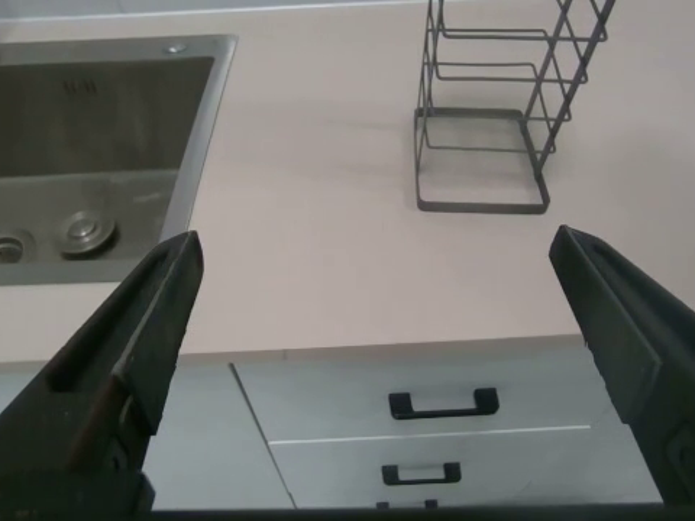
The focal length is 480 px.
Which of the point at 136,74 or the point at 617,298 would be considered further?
the point at 136,74

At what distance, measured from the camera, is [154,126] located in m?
0.644

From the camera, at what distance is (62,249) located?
589mm

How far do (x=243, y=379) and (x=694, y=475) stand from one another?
0.322m

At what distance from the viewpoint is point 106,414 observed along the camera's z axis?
75 mm

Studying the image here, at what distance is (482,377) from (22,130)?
67.3 centimetres

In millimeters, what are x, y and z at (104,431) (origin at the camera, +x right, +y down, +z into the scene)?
(-39, 28, 75)

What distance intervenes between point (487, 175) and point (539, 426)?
281 mm

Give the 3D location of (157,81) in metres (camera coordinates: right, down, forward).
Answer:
(-0.246, -0.231, 0.606)

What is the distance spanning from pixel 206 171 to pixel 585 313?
38.3cm

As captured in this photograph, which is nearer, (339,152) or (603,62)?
(339,152)

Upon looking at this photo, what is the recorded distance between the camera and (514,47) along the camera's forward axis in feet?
2.024

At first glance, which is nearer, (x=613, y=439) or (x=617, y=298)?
(x=617, y=298)

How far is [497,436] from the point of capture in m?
0.524

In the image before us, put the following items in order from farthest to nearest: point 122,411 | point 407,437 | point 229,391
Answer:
point 407,437 > point 229,391 > point 122,411

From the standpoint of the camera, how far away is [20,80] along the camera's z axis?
598 millimetres

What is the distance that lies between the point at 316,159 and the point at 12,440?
1.302 ft

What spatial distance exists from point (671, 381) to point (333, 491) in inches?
26.52

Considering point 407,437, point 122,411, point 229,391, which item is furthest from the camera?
point 407,437

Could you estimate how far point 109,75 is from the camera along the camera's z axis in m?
0.600

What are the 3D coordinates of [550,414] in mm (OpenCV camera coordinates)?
(209, 159, 482)

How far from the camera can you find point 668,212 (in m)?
0.404

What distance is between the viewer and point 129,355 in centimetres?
8.5
